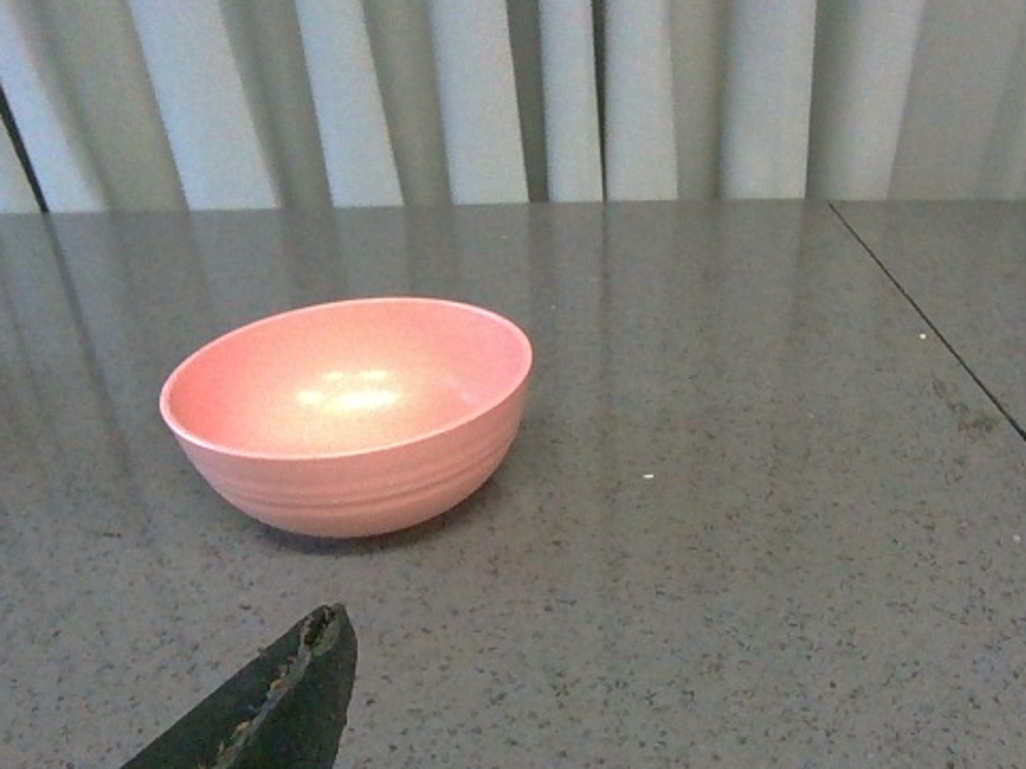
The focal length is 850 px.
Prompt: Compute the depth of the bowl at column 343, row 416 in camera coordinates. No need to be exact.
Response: The camera is 39 cm from the bowl at column 343, row 416.

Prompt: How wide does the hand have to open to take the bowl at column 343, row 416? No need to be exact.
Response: Something like 12 cm.

